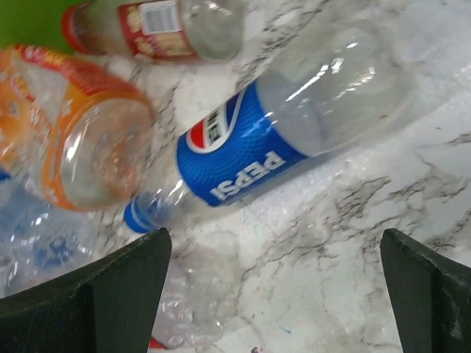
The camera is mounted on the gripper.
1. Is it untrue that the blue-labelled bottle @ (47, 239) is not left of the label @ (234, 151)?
Yes.
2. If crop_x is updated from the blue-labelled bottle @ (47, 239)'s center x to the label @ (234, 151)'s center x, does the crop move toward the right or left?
Right.
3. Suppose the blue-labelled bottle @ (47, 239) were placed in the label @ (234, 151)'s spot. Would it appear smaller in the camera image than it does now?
No.
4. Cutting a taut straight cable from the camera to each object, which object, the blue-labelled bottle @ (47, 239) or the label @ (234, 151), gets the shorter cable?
The label.
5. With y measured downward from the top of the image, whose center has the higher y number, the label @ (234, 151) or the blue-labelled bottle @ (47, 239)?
The blue-labelled bottle.
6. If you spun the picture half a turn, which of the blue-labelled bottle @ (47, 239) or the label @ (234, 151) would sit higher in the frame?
The blue-labelled bottle.
